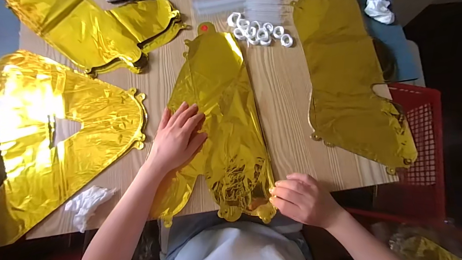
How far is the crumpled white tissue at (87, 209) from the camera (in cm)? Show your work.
Endpoints: (116, 188), (80, 232)
Real size ≈ 10.7 cm
Apparent size = √((116 − 80)² + (232 − 188)²) = 57 px
Focal length ≈ 210 px
Depth = focal length × real size ÷ apparent size = 210 × 10.7 ÷ 57 = 39.4 cm
